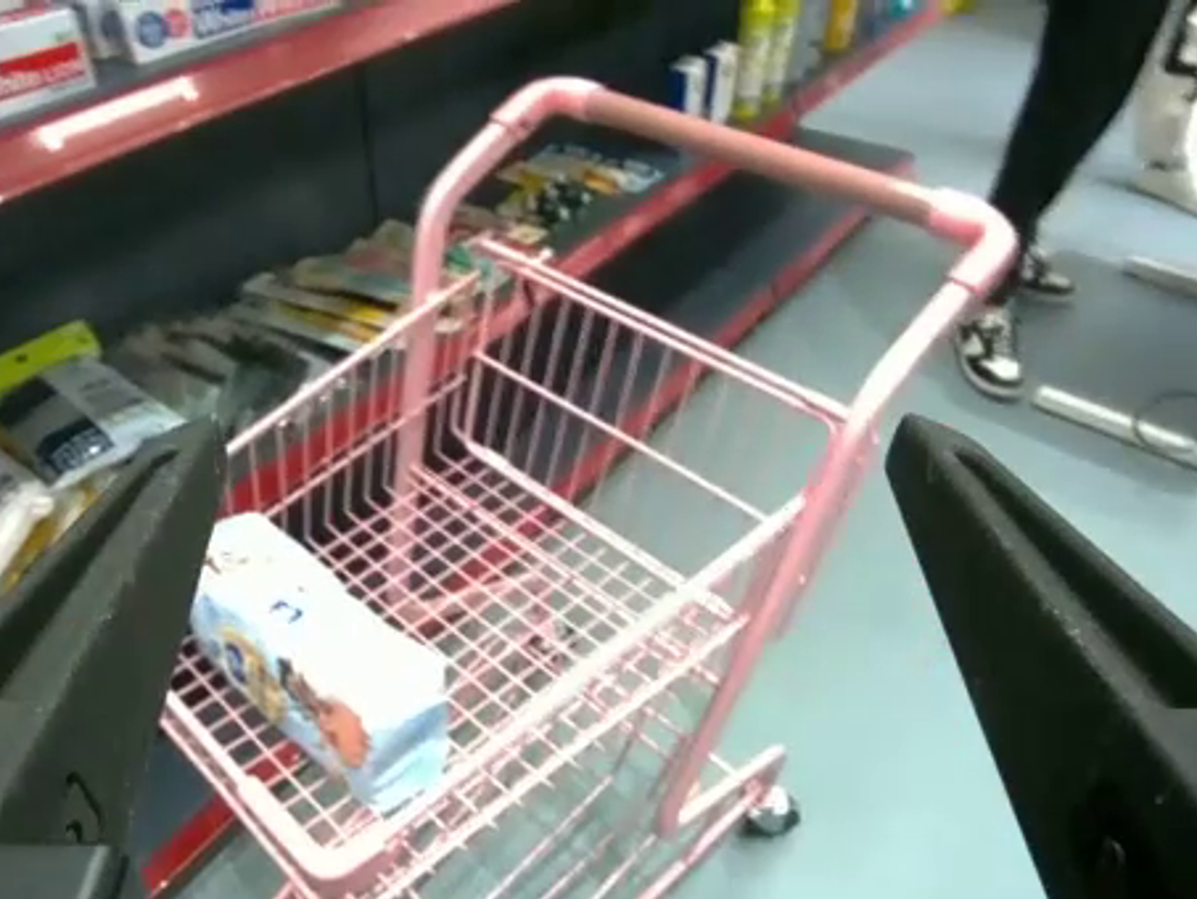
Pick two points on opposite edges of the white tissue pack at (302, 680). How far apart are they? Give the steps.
Actual size ~ 10.1 cm
Endpoints: (269, 719), (365, 609)
Size in pixels = sqrt((365 - 269)**2 + (719 - 609)**2) = 146 px
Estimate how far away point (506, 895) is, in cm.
113.9
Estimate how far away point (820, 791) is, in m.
1.225
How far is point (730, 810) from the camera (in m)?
1.041
